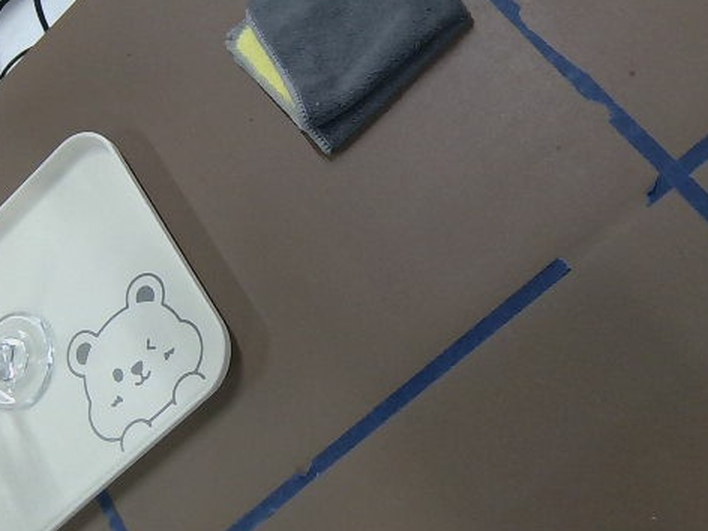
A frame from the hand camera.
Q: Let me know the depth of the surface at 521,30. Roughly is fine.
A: Close to 40 cm.
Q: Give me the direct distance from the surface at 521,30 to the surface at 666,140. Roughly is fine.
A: That's roughly 11 cm.
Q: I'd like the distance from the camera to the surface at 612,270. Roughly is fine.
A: Roughly 36 cm from the viewpoint.
